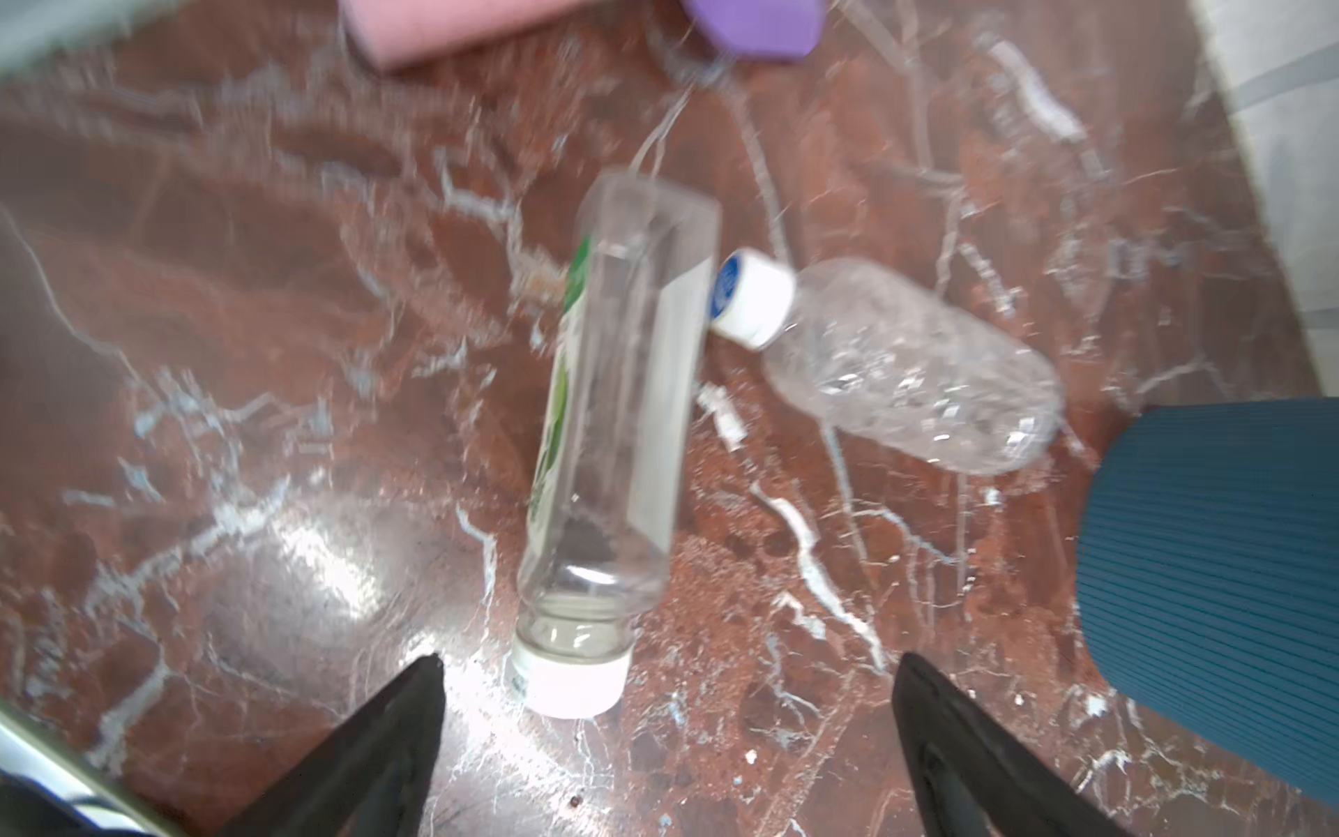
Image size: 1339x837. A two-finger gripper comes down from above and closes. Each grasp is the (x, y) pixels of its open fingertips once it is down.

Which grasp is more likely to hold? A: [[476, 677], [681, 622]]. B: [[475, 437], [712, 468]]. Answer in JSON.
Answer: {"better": "B", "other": "off_balance"}

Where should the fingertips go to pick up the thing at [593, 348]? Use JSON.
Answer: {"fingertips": [[474, 423], [716, 435]]}

